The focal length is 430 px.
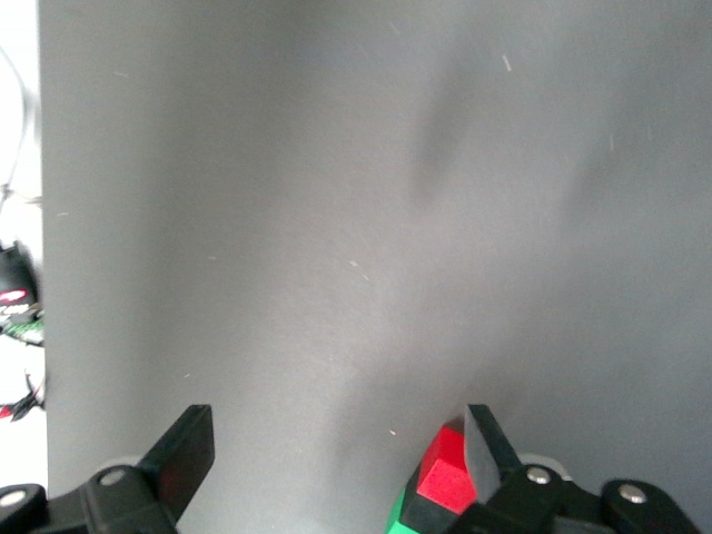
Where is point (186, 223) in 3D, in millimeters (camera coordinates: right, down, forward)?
(-124, -33, 309)

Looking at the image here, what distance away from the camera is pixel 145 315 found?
347 mm

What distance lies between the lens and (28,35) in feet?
0.970

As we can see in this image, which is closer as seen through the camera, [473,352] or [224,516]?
[473,352]

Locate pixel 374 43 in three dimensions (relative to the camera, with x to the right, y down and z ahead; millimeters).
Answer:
(9, -126, 241)

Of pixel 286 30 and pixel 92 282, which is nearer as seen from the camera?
pixel 286 30

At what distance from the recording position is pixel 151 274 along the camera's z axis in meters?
0.332

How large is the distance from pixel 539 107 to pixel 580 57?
3.0cm

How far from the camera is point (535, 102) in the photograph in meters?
0.230

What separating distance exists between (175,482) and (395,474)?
0.821 ft

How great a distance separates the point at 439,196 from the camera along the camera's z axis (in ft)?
0.851

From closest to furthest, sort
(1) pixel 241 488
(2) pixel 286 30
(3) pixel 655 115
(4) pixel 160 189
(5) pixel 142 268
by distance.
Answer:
1. (3) pixel 655 115
2. (2) pixel 286 30
3. (4) pixel 160 189
4. (5) pixel 142 268
5. (1) pixel 241 488

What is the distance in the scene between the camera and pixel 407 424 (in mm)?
317

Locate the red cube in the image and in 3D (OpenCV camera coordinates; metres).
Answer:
(451, 473), at (0.061, 0.136, 0.284)

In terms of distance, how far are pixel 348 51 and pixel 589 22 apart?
0.125m

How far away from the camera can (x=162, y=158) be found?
29.7 cm

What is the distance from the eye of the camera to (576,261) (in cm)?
25.1

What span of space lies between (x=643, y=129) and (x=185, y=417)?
0.825 ft
